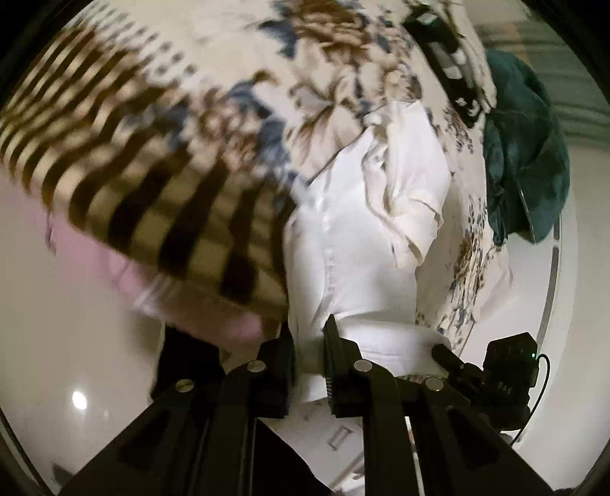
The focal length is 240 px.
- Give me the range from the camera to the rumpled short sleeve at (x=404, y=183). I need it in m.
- approx. 0.255 m
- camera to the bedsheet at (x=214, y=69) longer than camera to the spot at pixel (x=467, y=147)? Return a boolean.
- false
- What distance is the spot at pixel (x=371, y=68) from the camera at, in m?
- approx. 0.220 m
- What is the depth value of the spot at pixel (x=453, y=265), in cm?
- approx. 43.0 cm
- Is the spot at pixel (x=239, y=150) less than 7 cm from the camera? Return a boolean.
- false
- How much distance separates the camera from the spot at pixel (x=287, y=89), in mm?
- approx. 173 mm
